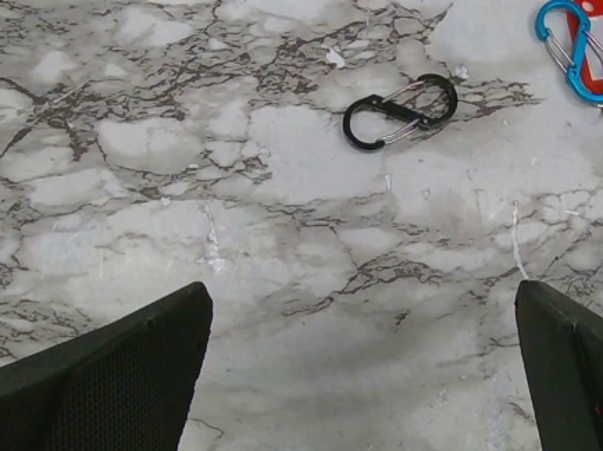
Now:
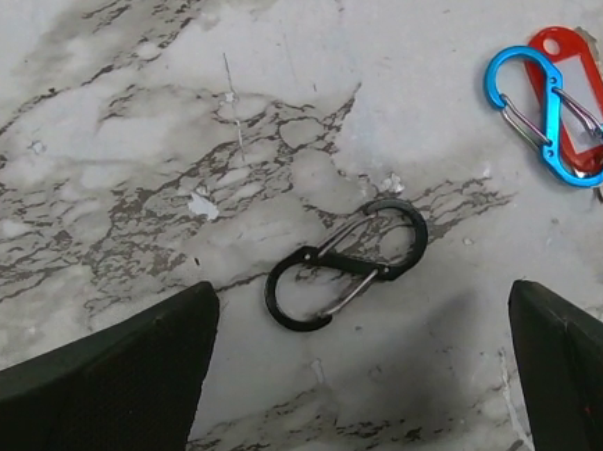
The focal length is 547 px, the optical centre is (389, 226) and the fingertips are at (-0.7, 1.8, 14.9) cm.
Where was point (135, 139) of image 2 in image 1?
[301, 7]
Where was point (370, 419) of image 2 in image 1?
[416, 223]
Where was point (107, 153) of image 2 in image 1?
[283, 11]
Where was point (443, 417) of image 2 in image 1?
[466, 236]
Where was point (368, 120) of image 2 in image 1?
[453, 28]
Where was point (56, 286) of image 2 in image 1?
[234, 86]
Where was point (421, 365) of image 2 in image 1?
[458, 196]
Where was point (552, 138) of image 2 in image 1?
[576, 63]
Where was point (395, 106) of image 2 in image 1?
[473, 23]
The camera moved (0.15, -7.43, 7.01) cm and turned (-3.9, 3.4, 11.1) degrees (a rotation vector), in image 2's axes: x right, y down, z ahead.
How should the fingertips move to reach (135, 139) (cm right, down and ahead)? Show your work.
Same point in image 1: (301, 7)
Lens distortion: small
Corrected for the turn = (301, 7) rotated by (3.9, -3.4, -11.1) degrees = (218, -15)
Disparity in y = -15 - 139 = -154 px
Pixels from centre = -15 - 226 = -241 px
Depth = (focal length · move down - pixels from centre · move ahead) / disparity = (547 · (-7.43) - (-241) · 7.01) / (-154) = (-4064.21 - (-1689.41)) / (-154) = -2374.8 / (-154) = 15.4 cm
Right of the camera = (x - centre x) · depth / focal length = (135 - 389) · 15.4 / 547 = -7.2 cm
Down from the camera = (y - centre y) · depth / focal length = (139 - 226) · 15.4 / 547 = -2.4 cm
From the fingertips = (right, down, depth) - fingertips = (-7.2, -2.4, 15.4) - (-0.7, 1.8, 14.9) = (-6.5, -4.2, 0.5) cm
Between the fingers? no
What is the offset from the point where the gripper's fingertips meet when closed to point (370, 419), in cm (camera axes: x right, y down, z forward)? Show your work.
Same point in image 1: (416, 223)
Lens distortion: small
Corrected for the turn = (416, 223) rotated by (3.9, -3.4, -11.1) degrees = (379, 184)
Disparity in y = 184 - 419 = -235 px
Pixels from centre = 184 - 226 = -42 px
Depth = (focal length · move down - pixels from centre · move ahead) / disparity = (547 · (-7.43) - (-42) · 7.01) / (-235) = (-4064.21 - (-294.42)) / (-235) = -3769.79 / (-235) = 16.0 cm
Right of the camera = (x - centre x) · depth / focal length = (370 - 389) · 16.0 / 547 = -0.6 cm
Down from the camera = (y - centre y) · depth / focal length = (419 - 226) · 16.0 / 547 = 5.6 cm
From the fingertips = (right, down, depth) - fingertips = (-0.6, 5.6, 16.0) - (-0.7, 1.8, 14.9) = (0.1, 3.8, 1.1) cm
Between the fingers? no
